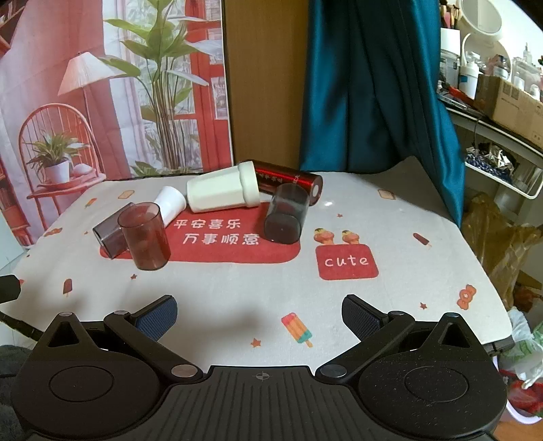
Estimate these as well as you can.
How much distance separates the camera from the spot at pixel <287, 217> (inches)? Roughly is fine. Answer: Maybe 15 inches.
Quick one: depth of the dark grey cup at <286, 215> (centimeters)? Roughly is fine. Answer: Approximately 38 centimeters.
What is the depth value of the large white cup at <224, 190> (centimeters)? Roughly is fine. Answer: I'd estimate 45 centimeters.
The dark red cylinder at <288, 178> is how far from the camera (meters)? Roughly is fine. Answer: The dark red cylinder at <288, 178> sits about 0.49 meters away.
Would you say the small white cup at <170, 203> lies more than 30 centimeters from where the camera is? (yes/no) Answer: yes
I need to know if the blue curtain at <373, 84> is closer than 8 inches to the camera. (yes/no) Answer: no
